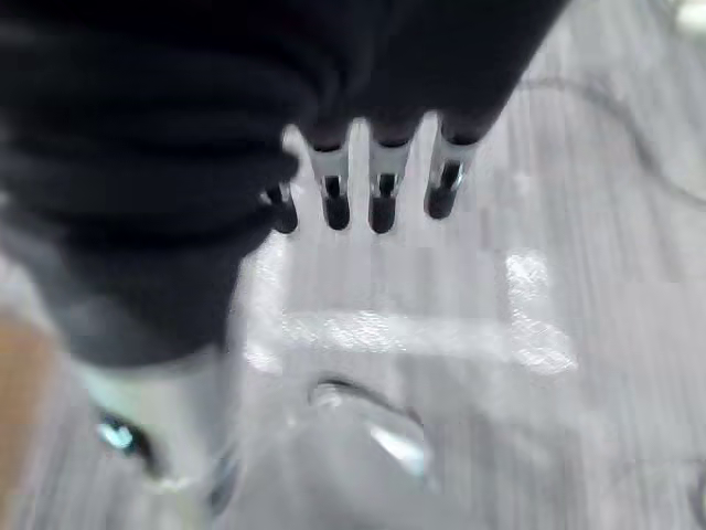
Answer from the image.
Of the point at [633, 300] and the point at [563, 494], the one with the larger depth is the point at [633, 300].
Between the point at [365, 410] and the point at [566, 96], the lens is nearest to the point at [365, 410].
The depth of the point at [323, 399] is 609 millimetres.
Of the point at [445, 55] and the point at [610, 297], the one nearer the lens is the point at [445, 55].
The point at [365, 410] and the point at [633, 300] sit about 511 millimetres from each other.
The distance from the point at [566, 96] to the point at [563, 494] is 786 millimetres.
